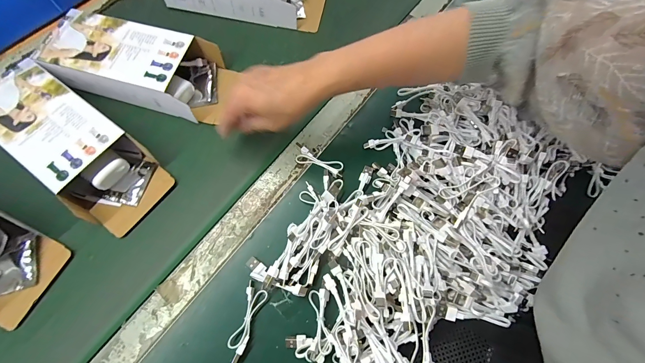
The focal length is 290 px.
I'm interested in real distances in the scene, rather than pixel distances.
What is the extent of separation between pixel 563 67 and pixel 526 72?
3.7 cm

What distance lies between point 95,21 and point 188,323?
0.43m

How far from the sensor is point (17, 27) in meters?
0.43

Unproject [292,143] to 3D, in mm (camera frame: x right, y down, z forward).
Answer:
(-41, -51, 397)

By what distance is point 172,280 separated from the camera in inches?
13.11

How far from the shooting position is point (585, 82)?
218mm

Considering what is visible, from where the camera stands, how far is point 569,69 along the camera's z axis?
22.7cm

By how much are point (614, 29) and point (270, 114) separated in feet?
0.92

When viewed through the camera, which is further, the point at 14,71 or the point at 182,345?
the point at 14,71

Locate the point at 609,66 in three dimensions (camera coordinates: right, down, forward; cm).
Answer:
(19.9, -8.0, 20.1)

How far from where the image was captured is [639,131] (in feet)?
0.64

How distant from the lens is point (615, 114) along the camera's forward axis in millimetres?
206

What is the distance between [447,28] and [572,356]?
29.5cm

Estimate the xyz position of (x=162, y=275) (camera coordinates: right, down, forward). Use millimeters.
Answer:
(-185, 108, 334)

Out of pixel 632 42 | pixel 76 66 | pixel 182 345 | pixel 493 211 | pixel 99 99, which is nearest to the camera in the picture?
pixel 632 42

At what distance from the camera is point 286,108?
0.30m

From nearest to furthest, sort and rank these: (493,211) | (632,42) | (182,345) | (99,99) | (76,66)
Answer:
(632,42) → (182,345) → (493,211) → (76,66) → (99,99)

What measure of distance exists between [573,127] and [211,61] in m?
0.45

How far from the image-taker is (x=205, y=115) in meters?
0.41

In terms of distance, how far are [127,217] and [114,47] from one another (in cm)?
23.3

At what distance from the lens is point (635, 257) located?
202mm

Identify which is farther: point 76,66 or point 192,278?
point 76,66
